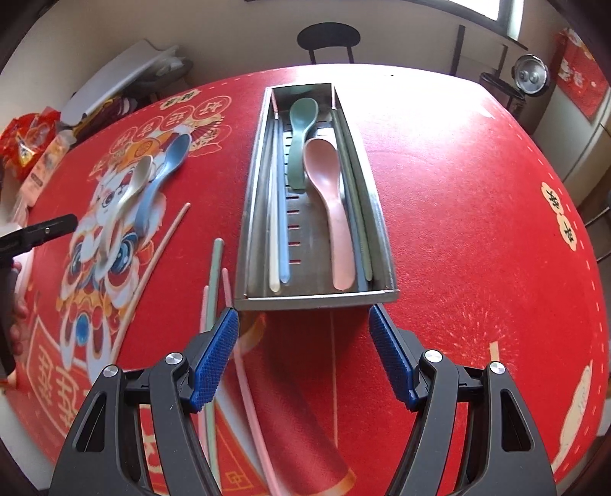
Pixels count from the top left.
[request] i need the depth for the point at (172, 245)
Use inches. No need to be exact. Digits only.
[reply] 8
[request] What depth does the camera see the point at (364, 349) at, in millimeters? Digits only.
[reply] 152
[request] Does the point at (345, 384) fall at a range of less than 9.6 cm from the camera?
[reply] no
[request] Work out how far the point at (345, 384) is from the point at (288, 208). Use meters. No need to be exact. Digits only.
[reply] 0.15
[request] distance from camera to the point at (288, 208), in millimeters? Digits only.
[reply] 209
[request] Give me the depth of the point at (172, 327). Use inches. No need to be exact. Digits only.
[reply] 7
